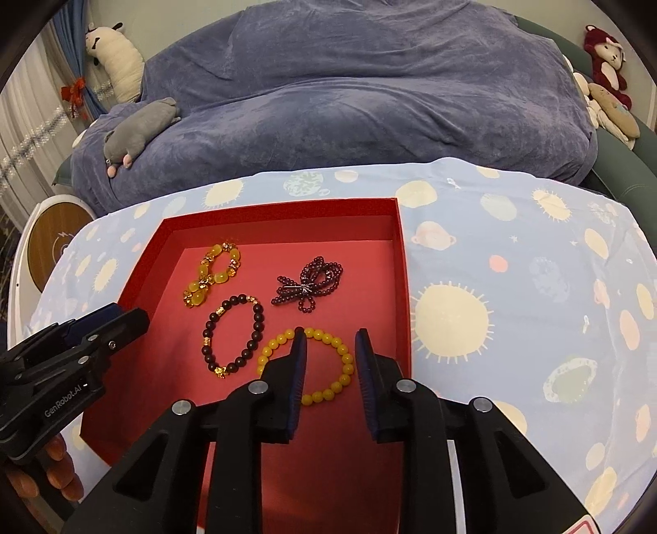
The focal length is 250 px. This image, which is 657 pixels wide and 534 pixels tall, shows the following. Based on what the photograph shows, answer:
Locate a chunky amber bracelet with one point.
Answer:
[214,275]

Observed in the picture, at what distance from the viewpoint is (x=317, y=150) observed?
668 mm

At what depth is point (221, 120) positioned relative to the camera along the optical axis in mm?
732

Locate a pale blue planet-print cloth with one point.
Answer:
[534, 288]

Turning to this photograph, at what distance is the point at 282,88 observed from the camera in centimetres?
80.5

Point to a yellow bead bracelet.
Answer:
(329, 370)

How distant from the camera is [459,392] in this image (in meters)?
0.14

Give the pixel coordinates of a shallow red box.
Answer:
(399, 263)

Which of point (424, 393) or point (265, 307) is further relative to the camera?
point (265, 307)

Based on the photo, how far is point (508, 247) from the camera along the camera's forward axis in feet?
0.66

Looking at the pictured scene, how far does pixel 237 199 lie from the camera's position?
12.16 inches

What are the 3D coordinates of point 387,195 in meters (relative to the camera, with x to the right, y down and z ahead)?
(0.062, -0.088, 0.264)

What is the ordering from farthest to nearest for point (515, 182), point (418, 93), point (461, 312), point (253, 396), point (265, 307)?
point (418, 93)
point (515, 182)
point (265, 307)
point (461, 312)
point (253, 396)

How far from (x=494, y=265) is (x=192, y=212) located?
37.0 centimetres

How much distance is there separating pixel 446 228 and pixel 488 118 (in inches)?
24.94

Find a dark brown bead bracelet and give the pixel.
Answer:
(234, 335)

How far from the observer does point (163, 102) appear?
821 mm

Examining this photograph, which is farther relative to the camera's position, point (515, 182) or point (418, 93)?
point (418, 93)

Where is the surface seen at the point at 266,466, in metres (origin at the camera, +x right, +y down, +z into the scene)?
(-0.043, 0.127, 0.132)

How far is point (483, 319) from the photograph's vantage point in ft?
0.55

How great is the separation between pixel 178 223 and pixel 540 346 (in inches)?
14.11

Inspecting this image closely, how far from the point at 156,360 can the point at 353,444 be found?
0.611 ft
